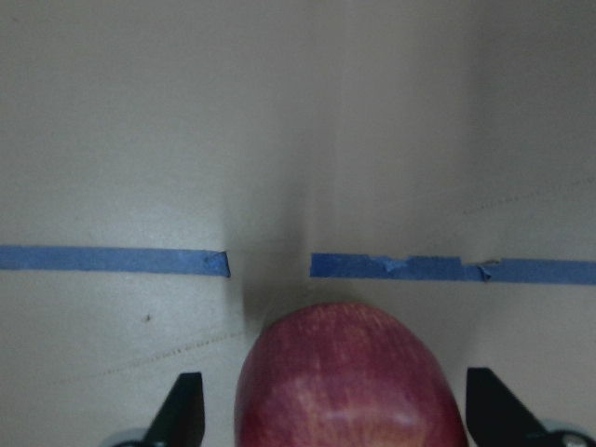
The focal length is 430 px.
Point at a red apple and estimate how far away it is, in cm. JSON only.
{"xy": [348, 382], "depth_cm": 13.0}
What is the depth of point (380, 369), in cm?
13.3
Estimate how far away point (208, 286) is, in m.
0.173
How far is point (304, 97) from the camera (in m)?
0.160
